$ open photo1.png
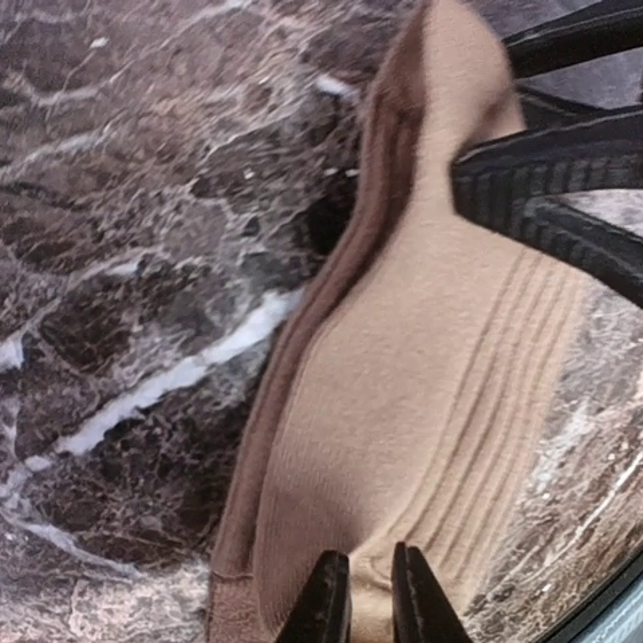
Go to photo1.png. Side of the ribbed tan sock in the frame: right.
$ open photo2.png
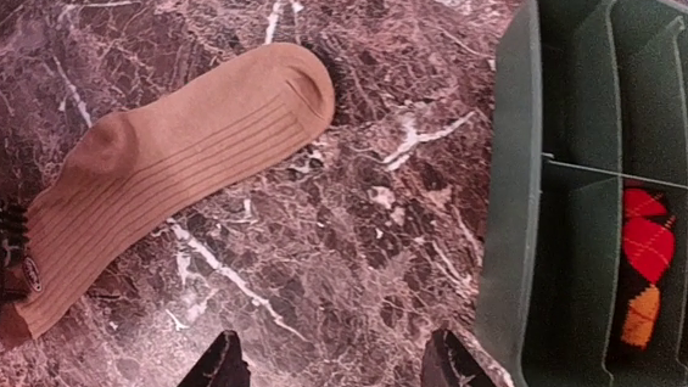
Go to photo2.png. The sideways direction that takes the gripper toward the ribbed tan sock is left.
